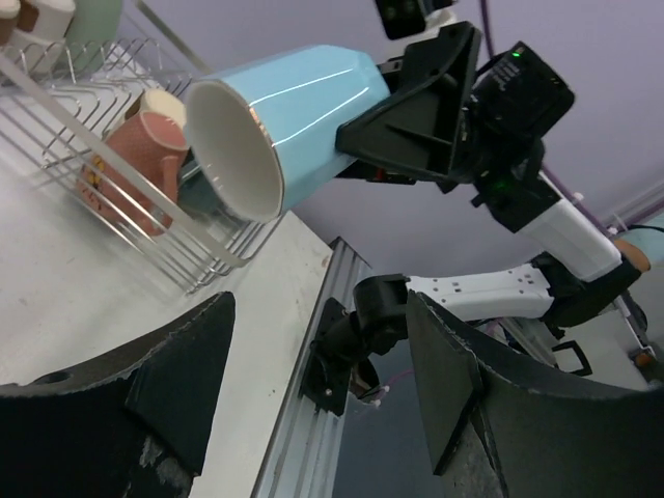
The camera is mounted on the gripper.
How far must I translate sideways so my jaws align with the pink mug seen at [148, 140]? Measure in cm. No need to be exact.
left 17 cm

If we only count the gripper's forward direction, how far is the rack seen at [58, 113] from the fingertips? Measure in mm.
238 mm

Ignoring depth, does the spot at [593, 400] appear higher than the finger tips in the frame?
no

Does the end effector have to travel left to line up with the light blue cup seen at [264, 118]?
yes

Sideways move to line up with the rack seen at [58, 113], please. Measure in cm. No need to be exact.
left 23 cm

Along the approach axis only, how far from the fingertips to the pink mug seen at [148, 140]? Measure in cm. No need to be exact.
26 cm

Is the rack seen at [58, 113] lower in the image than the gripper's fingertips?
no

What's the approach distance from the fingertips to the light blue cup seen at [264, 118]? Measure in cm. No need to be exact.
9 cm

